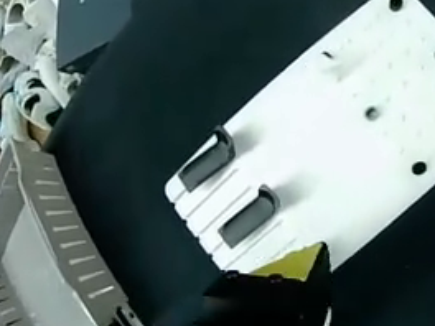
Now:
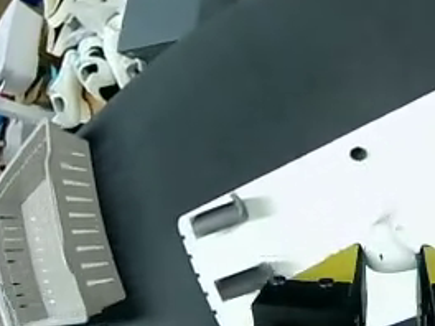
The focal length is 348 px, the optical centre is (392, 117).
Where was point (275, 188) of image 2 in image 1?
[258, 114]
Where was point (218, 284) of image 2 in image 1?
[221, 231]
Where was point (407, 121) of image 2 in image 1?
[360, 22]
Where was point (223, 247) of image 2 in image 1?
[217, 196]
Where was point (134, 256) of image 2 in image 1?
[126, 248]
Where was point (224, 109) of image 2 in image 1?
[187, 63]
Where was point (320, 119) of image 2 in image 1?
[281, 43]
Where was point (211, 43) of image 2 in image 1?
[161, 10]
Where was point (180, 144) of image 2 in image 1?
[149, 112]
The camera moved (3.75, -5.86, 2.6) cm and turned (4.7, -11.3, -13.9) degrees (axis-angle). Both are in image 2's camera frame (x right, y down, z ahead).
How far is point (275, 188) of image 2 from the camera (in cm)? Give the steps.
Match in image 1: (258, 114)
Lens distortion: too large to triangulate
Estimated depth ≈ 27.9 cm
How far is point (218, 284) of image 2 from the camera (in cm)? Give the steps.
Match in image 1: (221, 231)
Lens distortion: too large to triangulate
Estimated depth ≈ 24.3 cm
